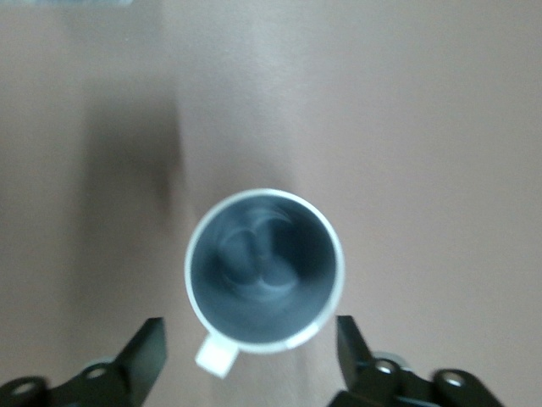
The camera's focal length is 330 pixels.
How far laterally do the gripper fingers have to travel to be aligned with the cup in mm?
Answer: Right: 5mm.
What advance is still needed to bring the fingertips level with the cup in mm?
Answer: About 83mm.
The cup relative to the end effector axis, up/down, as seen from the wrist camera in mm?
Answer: Up: 6mm.
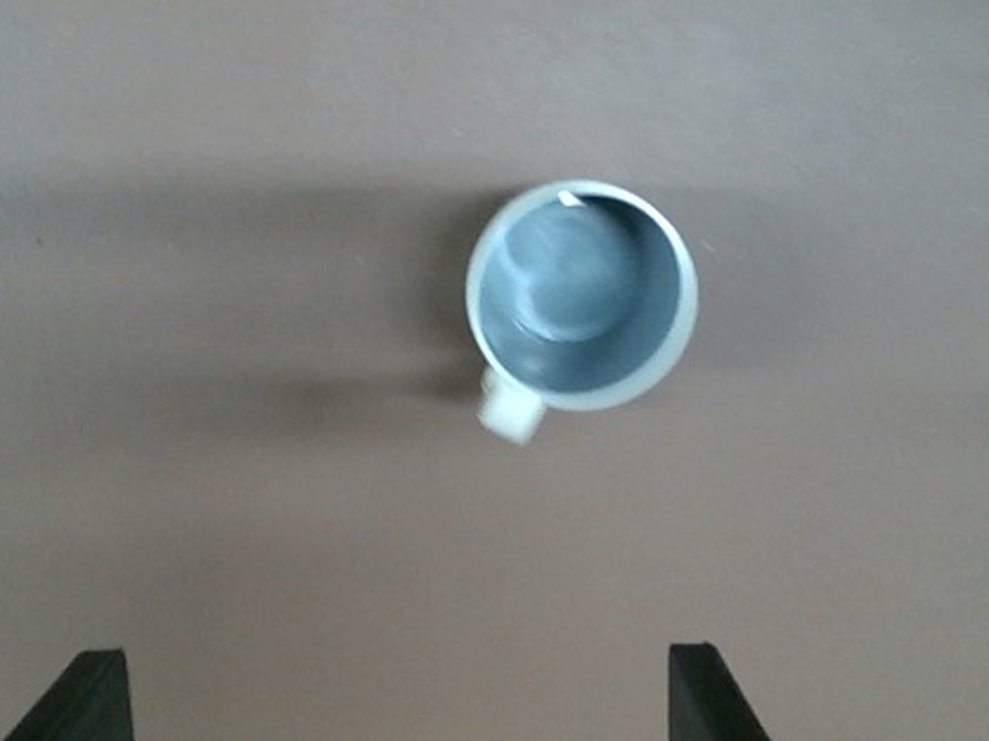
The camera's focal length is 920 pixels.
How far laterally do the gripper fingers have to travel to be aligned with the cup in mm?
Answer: Right: 67mm.
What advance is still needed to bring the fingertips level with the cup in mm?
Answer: About 260mm.
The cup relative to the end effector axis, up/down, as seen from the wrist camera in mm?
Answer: Up: 54mm.
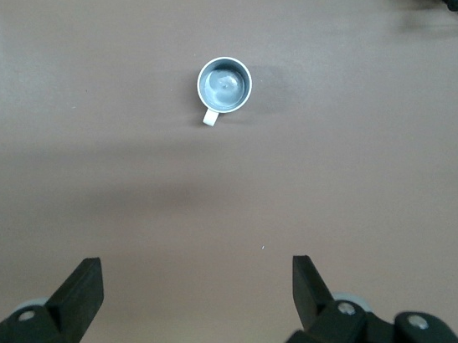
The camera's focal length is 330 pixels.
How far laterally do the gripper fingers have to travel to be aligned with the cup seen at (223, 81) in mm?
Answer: Right: 22mm.
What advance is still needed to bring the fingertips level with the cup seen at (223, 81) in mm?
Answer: About 419mm.
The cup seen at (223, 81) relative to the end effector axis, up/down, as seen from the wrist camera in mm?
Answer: Up: 120mm.
